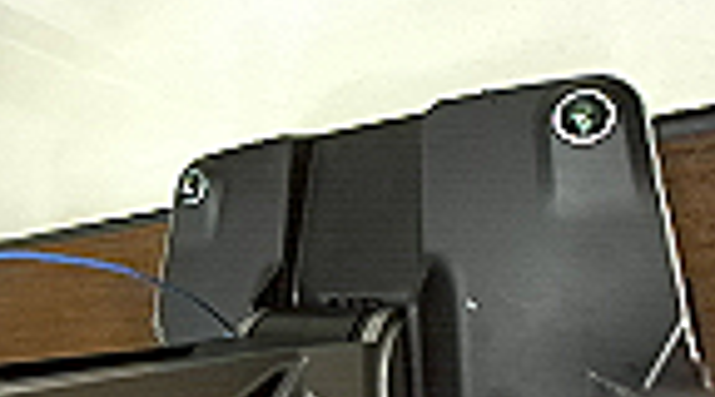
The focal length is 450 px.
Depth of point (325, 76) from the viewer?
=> approximately 37.4 inches
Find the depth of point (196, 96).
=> approximately 44.4 inches
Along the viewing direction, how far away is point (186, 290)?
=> approximately 25.5 inches
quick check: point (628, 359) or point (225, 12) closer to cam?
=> point (628, 359)
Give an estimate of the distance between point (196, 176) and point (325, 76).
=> approximately 15.4 inches
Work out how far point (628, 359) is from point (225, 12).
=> approximately 43.6 inches
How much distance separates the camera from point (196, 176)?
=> approximately 26.9 inches
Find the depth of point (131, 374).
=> approximately 8.2 inches
